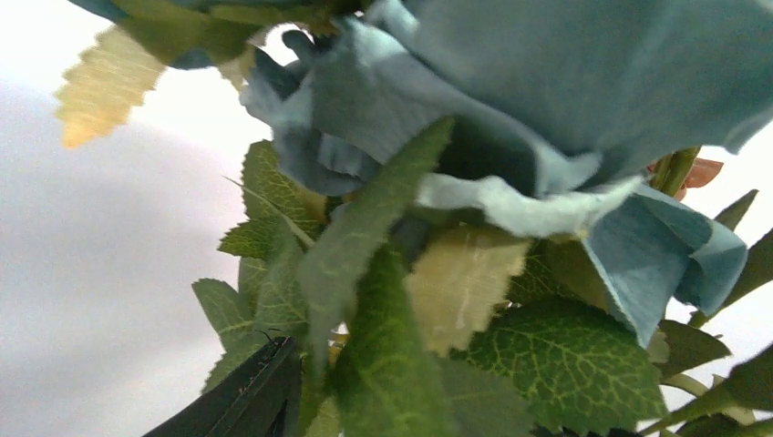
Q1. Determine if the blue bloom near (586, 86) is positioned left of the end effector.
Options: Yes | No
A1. No

